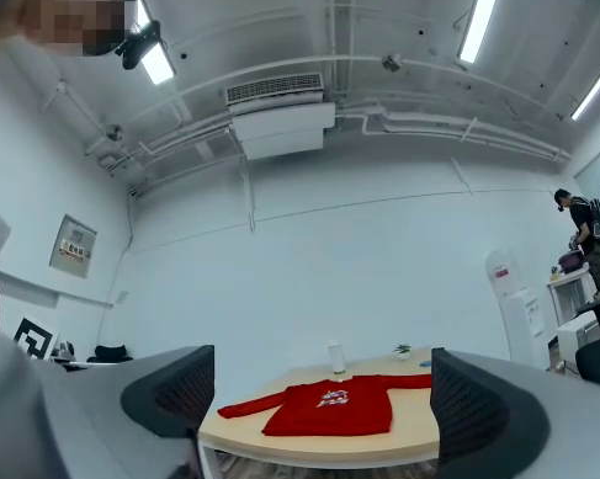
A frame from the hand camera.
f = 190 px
which is deeper pixel (430, 197) or pixel (196, 197)
pixel (196, 197)
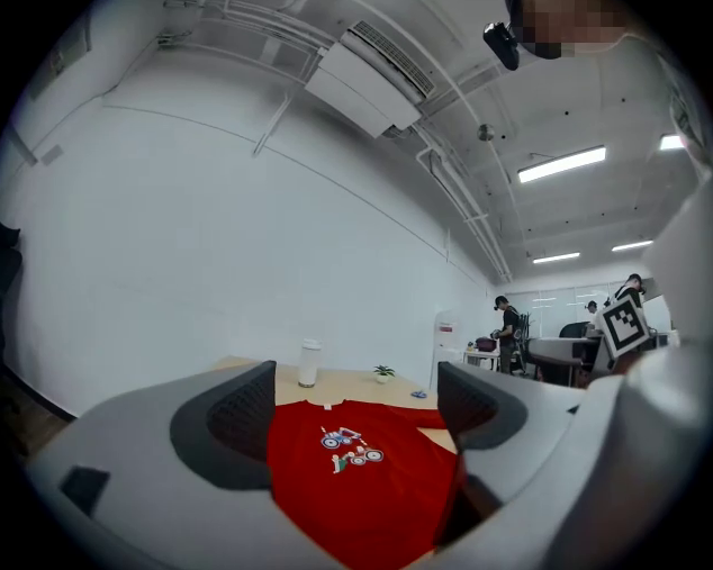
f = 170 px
which is deeper pixel (413, 322) or pixel (290, 177)
pixel (413, 322)
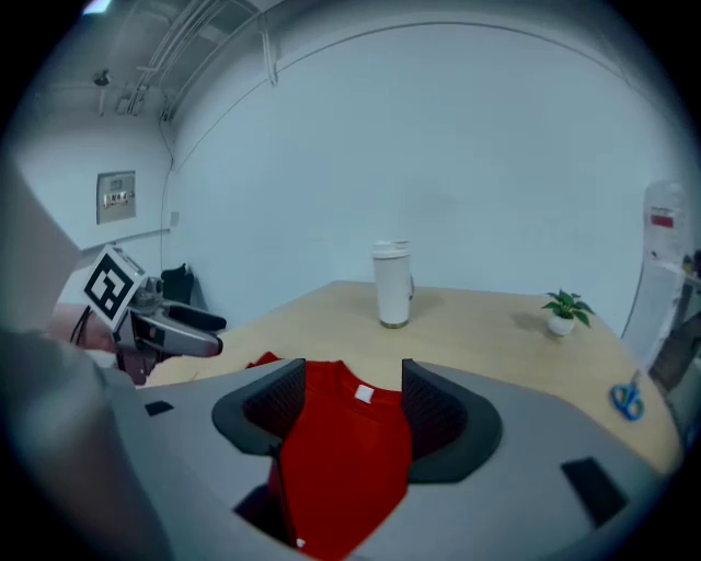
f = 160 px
which is deeper pixel (251, 264) or pixel (421, 270)
pixel (251, 264)
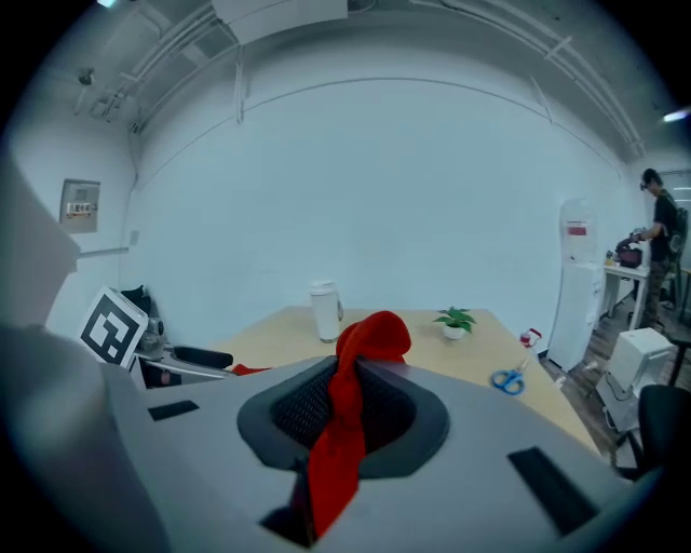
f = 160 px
which is deeper pixel (314, 338) or pixel (254, 331)
pixel (254, 331)
